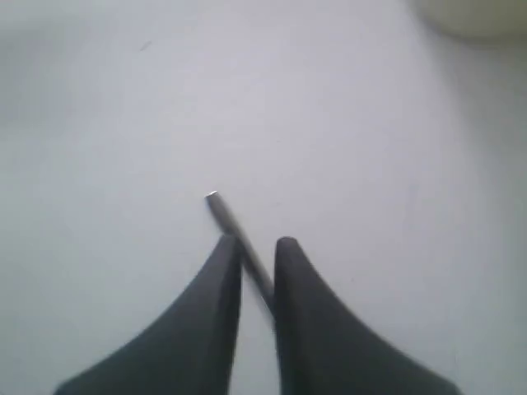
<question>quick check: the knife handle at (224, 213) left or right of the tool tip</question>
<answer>left</answer>
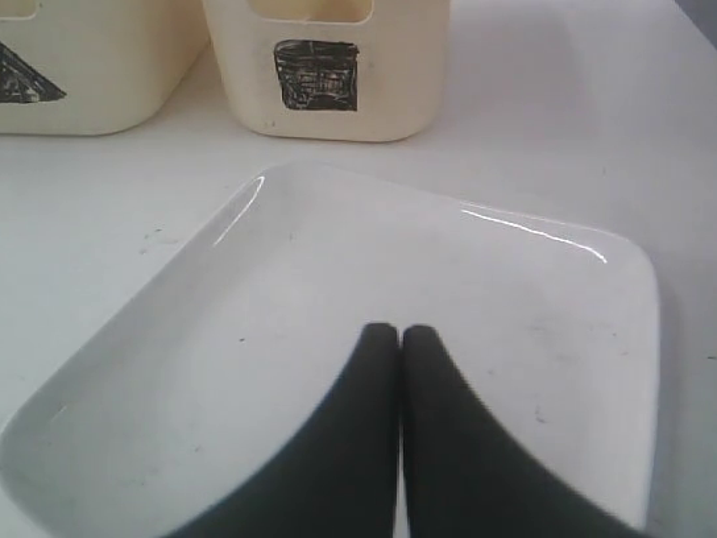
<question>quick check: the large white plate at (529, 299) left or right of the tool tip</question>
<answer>right</answer>
